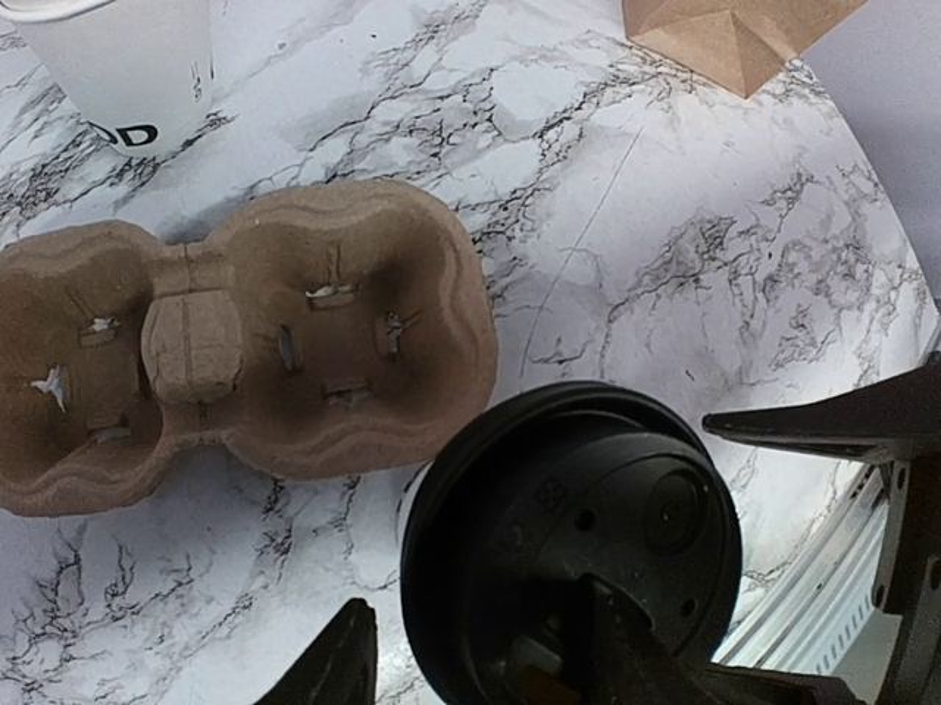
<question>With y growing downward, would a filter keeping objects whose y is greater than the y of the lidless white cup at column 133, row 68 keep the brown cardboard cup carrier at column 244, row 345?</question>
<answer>yes</answer>
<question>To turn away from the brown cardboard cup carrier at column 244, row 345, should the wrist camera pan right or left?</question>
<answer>right</answer>
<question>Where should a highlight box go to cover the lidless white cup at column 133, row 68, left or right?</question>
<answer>left</answer>
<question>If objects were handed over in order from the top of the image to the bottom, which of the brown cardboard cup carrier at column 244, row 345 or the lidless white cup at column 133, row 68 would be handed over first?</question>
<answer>the lidless white cup</answer>
